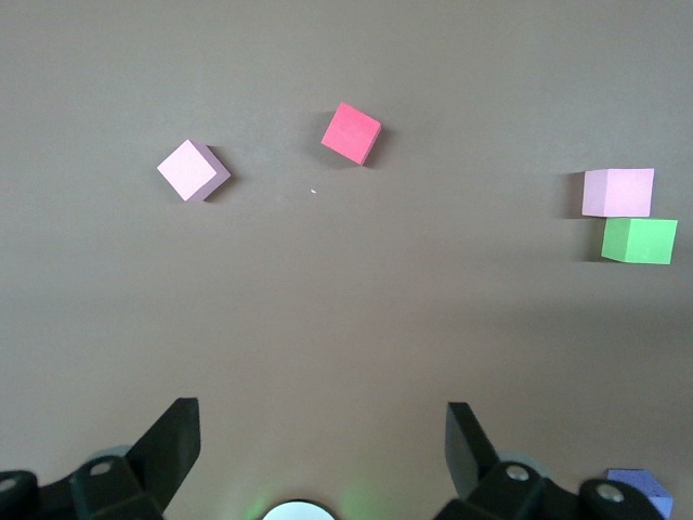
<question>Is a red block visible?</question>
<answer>yes</answer>
